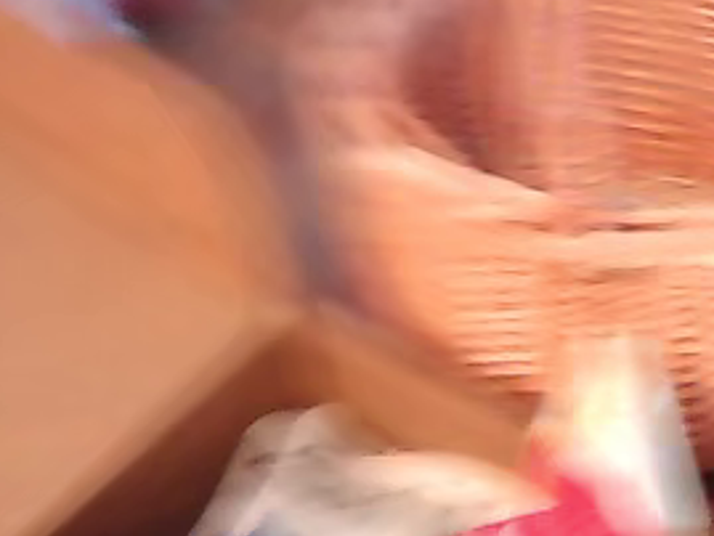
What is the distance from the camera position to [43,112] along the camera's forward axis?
1.459 ft

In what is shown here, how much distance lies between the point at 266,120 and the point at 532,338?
267 mm

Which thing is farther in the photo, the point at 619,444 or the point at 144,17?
the point at 144,17

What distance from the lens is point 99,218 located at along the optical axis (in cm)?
42.9

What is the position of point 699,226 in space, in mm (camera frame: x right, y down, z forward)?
(87, -11, 299)

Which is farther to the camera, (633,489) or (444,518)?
(444,518)

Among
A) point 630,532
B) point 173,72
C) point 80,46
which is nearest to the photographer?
point 630,532

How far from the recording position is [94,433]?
36.3 cm

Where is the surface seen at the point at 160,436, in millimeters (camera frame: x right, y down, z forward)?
(-57, 49, 355)

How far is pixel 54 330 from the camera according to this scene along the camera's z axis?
0.397 m

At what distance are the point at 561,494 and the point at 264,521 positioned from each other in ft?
0.337

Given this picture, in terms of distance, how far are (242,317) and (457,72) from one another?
115 millimetres

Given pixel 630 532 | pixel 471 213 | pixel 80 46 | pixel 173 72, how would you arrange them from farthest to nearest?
1. pixel 173 72
2. pixel 80 46
3. pixel 471 213
4. pixel 630 532

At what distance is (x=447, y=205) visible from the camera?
338 millimetres

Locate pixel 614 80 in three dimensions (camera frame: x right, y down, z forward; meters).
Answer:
(0.098, -0.071, 0.458)

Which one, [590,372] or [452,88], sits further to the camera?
[452,88]

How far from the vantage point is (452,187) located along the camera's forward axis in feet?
1.095

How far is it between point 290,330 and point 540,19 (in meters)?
0.137

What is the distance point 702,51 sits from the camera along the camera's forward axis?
43.9 centimetres

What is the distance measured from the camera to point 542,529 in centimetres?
28.8

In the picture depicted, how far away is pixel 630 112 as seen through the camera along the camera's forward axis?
465 mm

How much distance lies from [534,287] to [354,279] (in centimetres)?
16.4

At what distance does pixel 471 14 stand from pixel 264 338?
136 mm
